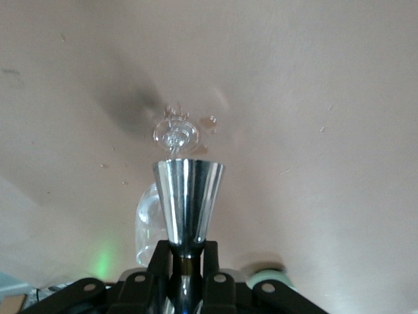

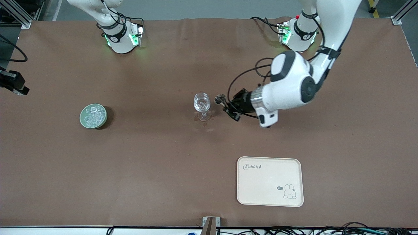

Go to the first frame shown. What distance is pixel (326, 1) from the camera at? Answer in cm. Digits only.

30.2

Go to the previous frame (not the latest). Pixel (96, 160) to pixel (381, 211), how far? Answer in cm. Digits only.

57.2

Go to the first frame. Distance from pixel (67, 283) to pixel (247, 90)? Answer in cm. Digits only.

79.0

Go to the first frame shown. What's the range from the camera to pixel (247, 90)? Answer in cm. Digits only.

37.6

